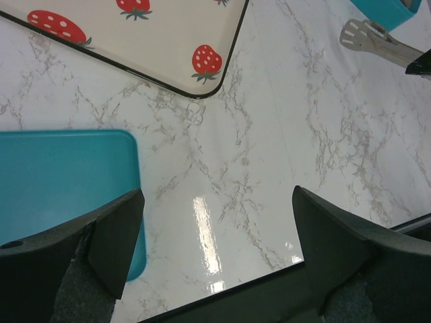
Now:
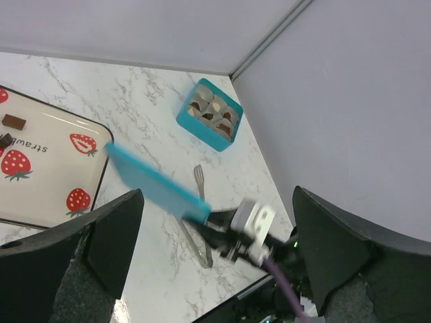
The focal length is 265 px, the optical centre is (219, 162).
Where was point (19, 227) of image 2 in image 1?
[138, 81]
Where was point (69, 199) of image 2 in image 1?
[195, 57]
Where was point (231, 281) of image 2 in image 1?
[387, 210]
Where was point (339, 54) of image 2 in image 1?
out of view
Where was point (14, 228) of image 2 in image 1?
[133, 82]
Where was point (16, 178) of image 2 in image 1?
[133, 17]
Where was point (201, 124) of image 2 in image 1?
out of view
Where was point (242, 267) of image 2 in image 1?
[402, 195]
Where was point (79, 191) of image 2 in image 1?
[208, 49]
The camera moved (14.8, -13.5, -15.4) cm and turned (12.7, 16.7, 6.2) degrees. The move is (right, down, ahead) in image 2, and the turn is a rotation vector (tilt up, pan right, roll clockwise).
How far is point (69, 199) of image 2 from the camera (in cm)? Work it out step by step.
Match in image 1: (195, 57)
Lens distortion: small
Without the rotation = (195, 57) rotated by (-12.7, -16.7, -6.2) degrees = (108, 123)
Parallax in y = 123 - 199 = -76 px
Pixels from centre = 123 - 162 = -39 px
Depth = (focal length * move down - pixels from centre * move ahead) / parallax = (265 * (-13.5) - (-39) * (-15.4)) / (-76) = (-3577.5 - 600.6) / (-76) = -4178.1 / (-76) = 55.0 cm
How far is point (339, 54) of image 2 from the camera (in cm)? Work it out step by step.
Match in image 1: out of view, so can't triangulate
Estimated depth ≈ 77.4 cm
